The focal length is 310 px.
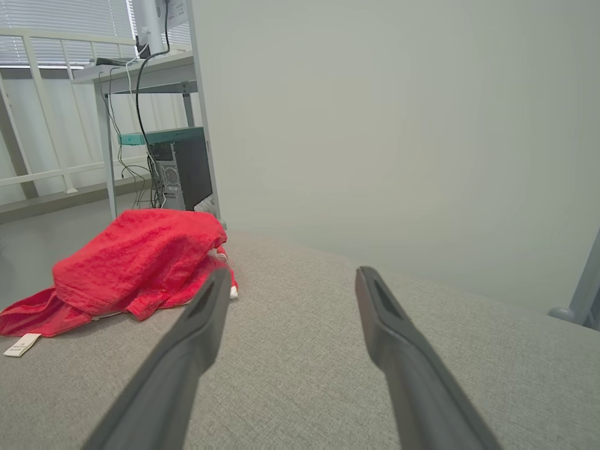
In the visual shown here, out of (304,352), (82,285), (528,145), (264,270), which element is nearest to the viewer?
(304,352)

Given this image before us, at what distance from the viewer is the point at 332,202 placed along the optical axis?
0.771 m

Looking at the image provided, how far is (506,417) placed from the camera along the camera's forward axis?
21.0 centimetres

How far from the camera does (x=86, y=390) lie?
0.811 ft

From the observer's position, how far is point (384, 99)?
0.638 meters

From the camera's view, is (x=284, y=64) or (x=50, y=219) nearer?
(x=284, y=64)

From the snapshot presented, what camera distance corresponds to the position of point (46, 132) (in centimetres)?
182.1

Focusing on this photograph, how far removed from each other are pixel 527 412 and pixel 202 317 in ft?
0.855

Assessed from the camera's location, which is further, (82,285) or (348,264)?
(348,264)

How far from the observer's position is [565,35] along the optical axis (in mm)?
468

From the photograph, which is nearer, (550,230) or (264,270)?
(264,270)

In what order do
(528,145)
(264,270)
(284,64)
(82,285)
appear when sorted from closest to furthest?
1. (82,285)
2. (264,270)
3. (528,145)
4. (284,64)

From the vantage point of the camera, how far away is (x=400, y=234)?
0.692 meters

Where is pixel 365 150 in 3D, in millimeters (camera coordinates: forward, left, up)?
(688, -142, 160)

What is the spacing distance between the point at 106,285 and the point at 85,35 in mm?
2287

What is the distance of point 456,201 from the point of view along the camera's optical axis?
0.610 meters

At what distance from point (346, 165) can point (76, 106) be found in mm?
1969

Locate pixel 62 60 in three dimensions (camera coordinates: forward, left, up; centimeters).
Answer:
(182.8, 142.2, 98.6)

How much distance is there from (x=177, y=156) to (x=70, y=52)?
117.1 cm

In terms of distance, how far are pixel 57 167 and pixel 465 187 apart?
7.364 feet

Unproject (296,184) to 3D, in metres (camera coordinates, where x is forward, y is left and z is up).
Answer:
(0.817, 0.010, 0.105)

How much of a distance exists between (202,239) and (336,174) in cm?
45.8

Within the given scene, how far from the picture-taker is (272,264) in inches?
18.11
